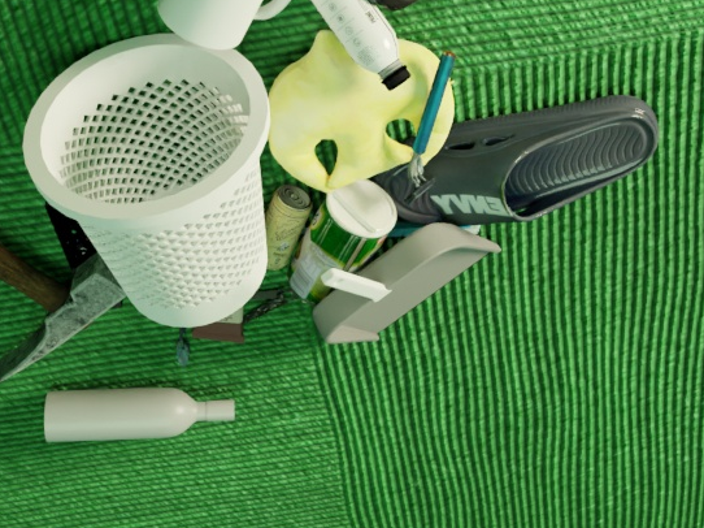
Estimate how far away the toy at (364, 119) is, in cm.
103.0
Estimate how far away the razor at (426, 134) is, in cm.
102.0
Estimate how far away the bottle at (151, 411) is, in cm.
126.5
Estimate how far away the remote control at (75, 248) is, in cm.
114.7
